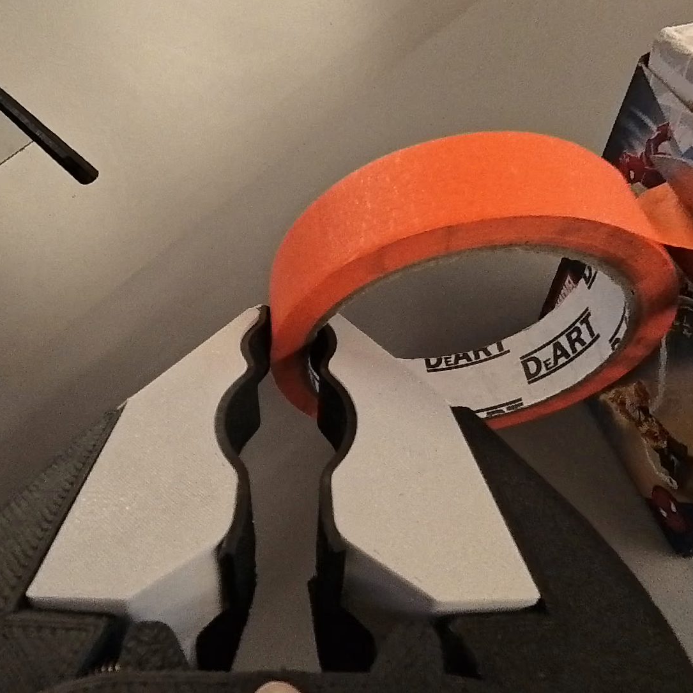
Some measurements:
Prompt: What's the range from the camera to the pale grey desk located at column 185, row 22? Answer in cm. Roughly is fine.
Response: 58

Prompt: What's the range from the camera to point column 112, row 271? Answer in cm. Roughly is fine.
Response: 40

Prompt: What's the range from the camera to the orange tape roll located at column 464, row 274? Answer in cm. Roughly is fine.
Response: 31

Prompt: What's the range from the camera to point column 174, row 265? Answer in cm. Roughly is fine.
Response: 34

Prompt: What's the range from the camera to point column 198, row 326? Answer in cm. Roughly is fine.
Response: 31

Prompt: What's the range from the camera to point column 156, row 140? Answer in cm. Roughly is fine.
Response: 48

